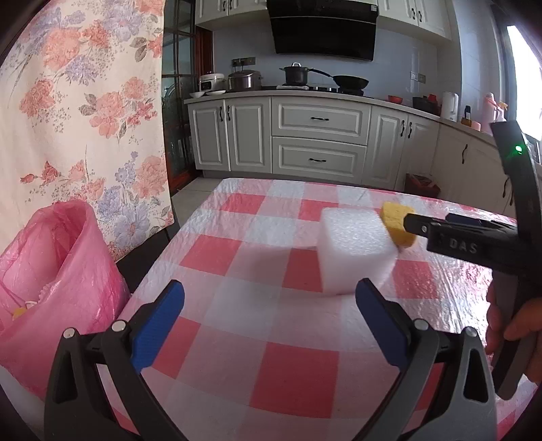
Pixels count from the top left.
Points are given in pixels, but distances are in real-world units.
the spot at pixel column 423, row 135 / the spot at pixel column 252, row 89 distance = 141 centimeters
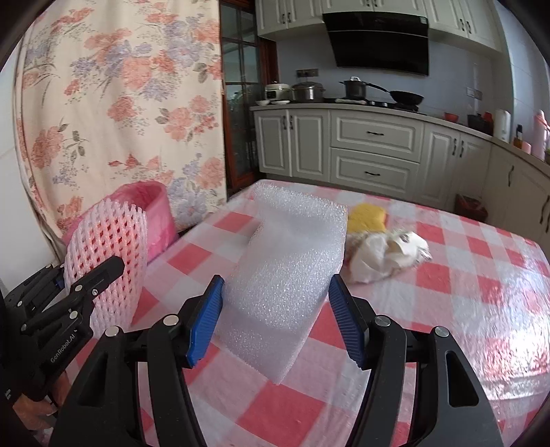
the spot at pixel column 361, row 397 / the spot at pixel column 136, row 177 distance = 66 centimeters
